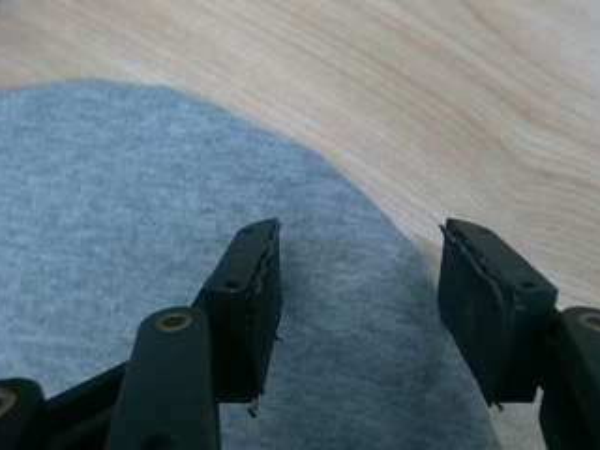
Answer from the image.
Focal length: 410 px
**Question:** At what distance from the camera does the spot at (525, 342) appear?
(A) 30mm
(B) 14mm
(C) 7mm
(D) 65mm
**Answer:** (D) 65mm

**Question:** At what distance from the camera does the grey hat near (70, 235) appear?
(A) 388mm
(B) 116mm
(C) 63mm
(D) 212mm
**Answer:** (B) 116mm

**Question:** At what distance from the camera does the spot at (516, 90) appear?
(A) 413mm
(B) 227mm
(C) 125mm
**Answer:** (C) 125mm

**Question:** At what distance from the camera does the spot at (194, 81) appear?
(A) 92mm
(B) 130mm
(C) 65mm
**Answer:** (B) 130mm

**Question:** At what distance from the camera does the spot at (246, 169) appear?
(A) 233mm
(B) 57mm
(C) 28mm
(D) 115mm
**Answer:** (D) 115mm

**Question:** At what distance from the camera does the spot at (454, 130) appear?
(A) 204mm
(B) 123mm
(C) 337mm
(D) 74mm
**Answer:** (B) 123mm

